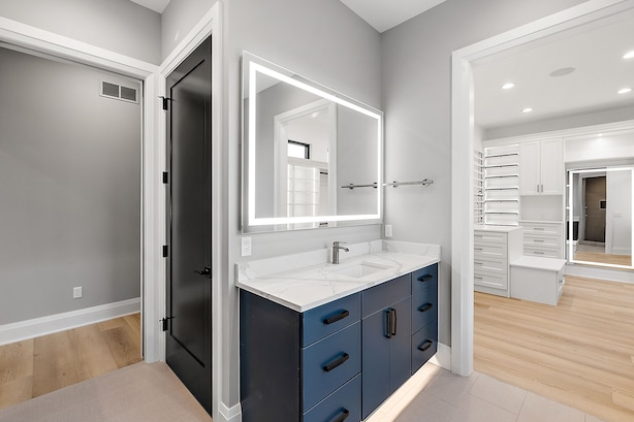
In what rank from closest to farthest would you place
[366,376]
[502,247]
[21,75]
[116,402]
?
[366,376], [116,402], [21,75], [502,247]

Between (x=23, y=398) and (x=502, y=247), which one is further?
(x=502, y=247)

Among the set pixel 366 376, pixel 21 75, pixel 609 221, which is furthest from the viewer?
pixel 609 221

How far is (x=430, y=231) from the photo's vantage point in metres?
2.41

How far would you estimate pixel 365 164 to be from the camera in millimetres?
2568

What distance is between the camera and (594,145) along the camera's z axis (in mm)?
5020

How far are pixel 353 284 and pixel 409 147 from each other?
4.86 feet

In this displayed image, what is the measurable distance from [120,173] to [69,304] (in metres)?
1.44

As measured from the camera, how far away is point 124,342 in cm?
270

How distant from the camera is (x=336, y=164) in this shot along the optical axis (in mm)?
2366

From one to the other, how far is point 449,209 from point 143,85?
8.49 ft

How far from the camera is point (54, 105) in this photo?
2859 millimetres

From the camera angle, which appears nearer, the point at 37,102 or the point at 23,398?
the point at 23,398

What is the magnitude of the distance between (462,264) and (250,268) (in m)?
1.55

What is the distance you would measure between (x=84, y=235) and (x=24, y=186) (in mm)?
668

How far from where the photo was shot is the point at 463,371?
7.28 ft

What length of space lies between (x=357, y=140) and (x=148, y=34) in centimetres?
185

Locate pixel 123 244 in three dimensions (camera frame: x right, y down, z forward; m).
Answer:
(-2.21, 0.37, 3.33)

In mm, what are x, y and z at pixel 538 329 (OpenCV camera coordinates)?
(2284, 1224, 3063)

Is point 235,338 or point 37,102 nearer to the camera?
point 235,338

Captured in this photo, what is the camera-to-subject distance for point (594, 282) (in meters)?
4.80

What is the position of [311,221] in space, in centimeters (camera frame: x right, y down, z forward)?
(-4, 7, 207)

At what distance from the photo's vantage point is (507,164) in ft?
18.3
